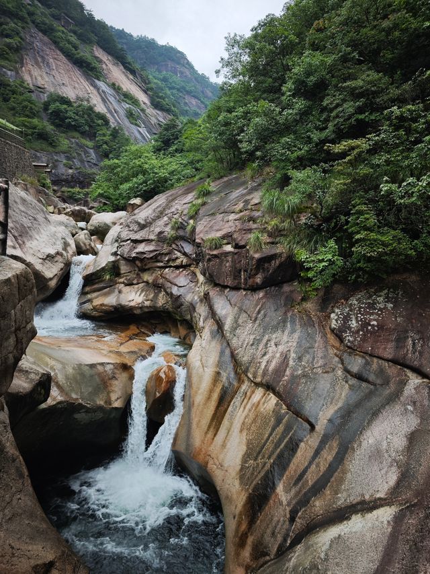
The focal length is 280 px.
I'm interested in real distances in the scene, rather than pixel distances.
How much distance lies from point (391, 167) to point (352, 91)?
4.21m

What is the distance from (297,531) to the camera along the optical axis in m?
4.28

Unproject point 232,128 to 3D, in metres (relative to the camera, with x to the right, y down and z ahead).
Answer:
(0.78, -7.18, 12.66)

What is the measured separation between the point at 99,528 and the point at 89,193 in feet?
108

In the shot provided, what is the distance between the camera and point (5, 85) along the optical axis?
3725cm

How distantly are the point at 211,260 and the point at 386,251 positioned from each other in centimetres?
503

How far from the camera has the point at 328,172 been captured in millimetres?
8070

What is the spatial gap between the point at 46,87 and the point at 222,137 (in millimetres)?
46378

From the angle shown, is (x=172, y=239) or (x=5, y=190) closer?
(x=5, y=190)

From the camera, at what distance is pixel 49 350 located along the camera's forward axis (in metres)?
7.82

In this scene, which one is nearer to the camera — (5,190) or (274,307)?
(5,190)

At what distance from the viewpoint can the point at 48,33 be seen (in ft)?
161

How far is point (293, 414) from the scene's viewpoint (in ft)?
17.6

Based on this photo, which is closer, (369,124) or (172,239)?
(369,124)

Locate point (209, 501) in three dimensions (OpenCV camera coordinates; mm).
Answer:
(-136, 5099, 6625)

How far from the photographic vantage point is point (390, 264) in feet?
18.2

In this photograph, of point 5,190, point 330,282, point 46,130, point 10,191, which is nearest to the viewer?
point 5,190

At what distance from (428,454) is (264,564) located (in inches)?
120

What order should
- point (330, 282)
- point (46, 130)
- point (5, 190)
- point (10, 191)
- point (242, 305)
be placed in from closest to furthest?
1. point (5, 190)
2. point (330, 282)
3. point (242, 305)
4. point (10, 191)
5. point (46, 130)

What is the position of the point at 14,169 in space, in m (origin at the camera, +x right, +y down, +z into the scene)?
(-16.12, -9.45, 22.39)

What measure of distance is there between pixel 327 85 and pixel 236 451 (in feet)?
38.8

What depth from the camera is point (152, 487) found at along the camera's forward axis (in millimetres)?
6926

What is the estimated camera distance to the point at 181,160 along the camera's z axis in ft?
74.2
